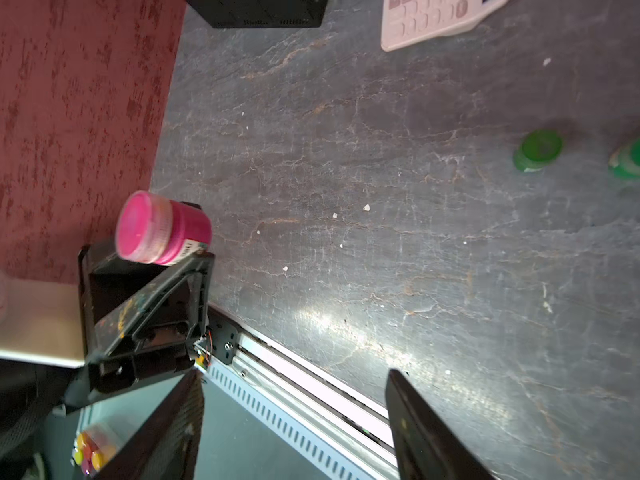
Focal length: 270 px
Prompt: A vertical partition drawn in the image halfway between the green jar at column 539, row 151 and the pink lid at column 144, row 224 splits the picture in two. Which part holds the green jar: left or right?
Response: Right.

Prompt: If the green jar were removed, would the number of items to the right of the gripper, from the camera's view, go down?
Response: Yes.

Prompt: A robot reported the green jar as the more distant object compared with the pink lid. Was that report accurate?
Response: Yes.

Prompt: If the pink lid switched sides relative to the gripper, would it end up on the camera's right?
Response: Yes.

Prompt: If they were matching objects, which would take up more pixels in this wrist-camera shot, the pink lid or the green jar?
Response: The pink lid.

